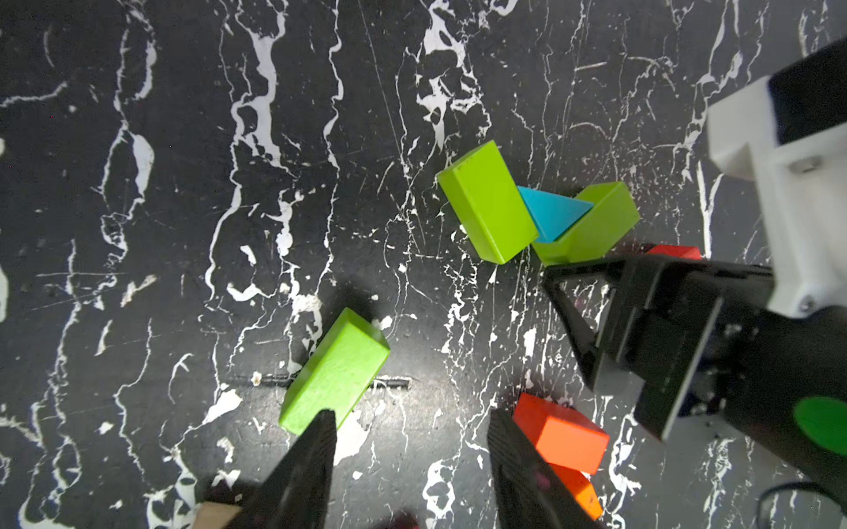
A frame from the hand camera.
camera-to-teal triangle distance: 177 mm.
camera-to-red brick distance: 195 mm.
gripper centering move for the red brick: Right: 96 mm, down: 95 mm.
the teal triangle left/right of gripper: Right.
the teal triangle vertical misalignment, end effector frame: Up: 31 mm.
